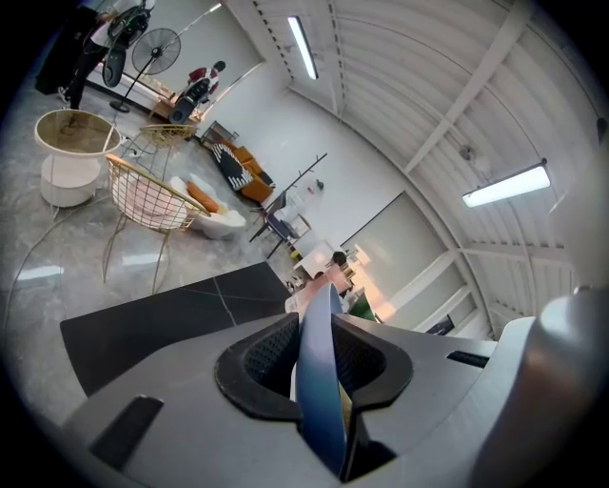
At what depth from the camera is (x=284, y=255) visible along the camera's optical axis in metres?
2.474

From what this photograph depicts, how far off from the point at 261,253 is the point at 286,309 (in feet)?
5.520

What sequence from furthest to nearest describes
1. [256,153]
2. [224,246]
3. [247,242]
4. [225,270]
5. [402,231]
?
1. [256,153]
2. [402,231]
3. [247,242]
4. [224,246]
5. [225,270]

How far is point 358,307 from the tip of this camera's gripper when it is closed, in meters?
2.490

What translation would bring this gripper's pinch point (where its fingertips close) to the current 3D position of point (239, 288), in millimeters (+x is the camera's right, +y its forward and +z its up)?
(-166, 192, -50)

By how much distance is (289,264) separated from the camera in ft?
7.996

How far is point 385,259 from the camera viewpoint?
8.767ft

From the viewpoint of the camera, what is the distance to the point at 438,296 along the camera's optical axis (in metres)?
2.413

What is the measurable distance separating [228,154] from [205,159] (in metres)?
0.505

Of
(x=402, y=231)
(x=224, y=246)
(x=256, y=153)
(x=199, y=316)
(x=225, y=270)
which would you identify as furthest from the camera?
(x=256, y=153)

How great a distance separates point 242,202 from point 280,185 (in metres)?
0.908

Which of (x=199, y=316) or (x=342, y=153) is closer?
(x=199, y=316)

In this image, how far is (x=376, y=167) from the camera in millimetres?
2576

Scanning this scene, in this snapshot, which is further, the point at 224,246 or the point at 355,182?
the point at 355,182

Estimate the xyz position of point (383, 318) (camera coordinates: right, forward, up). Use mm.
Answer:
(1592, 2669, -1614)

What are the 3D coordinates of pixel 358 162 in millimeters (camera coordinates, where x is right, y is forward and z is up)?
(1000, 2636, 1637)

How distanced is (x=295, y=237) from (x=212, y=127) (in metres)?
3.413

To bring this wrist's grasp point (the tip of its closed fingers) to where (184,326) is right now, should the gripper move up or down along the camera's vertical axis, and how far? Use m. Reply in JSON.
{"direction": "down", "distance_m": 0.067}

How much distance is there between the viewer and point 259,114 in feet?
9.639

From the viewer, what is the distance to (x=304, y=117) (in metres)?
2.784

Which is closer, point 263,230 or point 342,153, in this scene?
point 263,230

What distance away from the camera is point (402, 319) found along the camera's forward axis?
2595 mm

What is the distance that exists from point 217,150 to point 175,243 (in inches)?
110.82

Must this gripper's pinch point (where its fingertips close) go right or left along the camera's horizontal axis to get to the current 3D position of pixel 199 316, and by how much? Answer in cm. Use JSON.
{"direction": "left", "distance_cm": 18.2}

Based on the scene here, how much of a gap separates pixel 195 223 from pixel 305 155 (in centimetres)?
262.4

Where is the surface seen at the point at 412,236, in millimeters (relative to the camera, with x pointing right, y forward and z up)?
(2086, 2556, 124)

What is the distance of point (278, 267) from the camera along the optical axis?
2069 mm
